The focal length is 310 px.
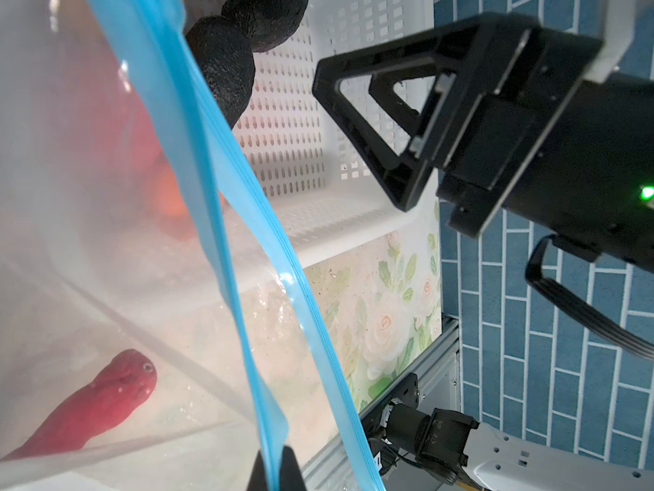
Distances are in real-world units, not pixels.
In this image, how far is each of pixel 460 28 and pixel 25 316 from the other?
26.5 cm

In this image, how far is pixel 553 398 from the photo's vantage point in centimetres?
69.2

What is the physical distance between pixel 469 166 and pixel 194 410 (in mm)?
271

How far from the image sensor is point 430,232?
2.122ft

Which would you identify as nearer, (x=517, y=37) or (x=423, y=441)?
(x=517, y=37)

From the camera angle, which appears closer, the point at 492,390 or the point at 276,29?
the point at 276,29

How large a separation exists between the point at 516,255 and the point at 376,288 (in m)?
0.33

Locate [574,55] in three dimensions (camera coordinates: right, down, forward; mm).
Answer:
(69, -50, 111)

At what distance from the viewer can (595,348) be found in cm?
63.1

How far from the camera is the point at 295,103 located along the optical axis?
1.197 ft

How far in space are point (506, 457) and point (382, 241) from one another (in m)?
0.30

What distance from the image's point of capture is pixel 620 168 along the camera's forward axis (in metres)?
0.12

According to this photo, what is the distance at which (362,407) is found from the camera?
0.50m

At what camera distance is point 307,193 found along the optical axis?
1.266ft

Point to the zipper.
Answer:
[224,244]

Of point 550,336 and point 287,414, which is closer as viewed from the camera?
point 287,414

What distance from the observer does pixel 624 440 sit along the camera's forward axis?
24.85 inches

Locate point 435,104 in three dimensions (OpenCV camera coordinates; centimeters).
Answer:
(3.9, -4.9, 13.3)
